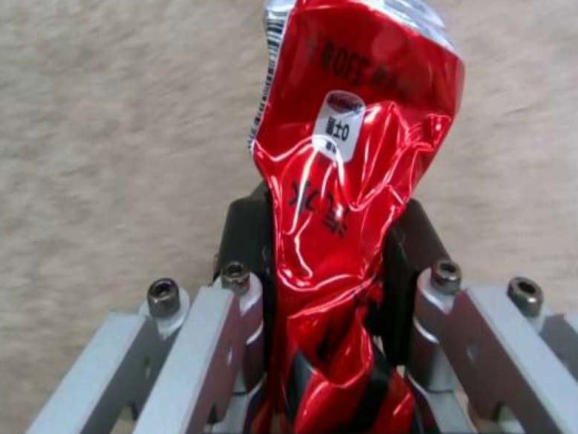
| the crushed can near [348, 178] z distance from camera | 9.5 centimeters |
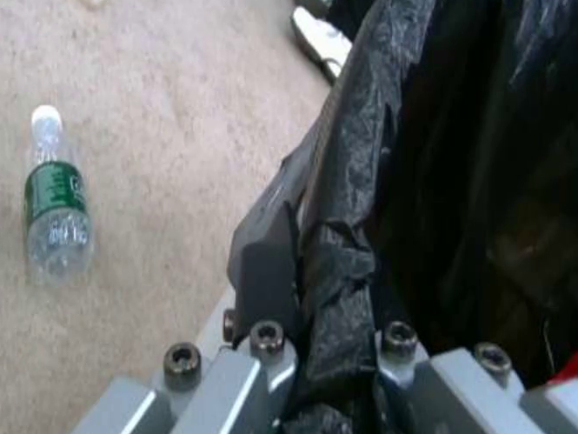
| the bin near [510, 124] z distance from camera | 17.9 centimeters |
